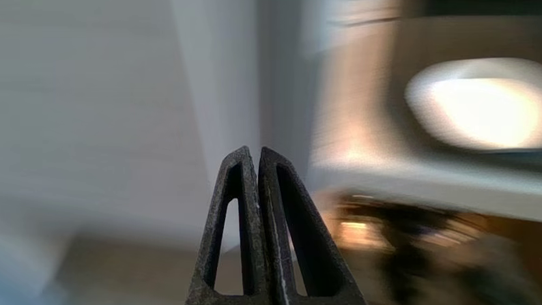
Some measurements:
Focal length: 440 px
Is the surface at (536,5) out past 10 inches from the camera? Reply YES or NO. YES
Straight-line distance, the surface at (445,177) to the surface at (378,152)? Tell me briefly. Estimated: 2.3 inches.
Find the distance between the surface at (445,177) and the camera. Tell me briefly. 15.6 inches from the camera.
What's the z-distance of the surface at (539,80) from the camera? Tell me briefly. Looks like 17.1 inches.
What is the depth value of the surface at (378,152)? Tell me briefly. About 16.1 inches.
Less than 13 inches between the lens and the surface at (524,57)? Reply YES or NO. NO
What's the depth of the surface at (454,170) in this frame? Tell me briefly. Maybe 15.7 inches.
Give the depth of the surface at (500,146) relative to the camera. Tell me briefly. About 15.8 inches.
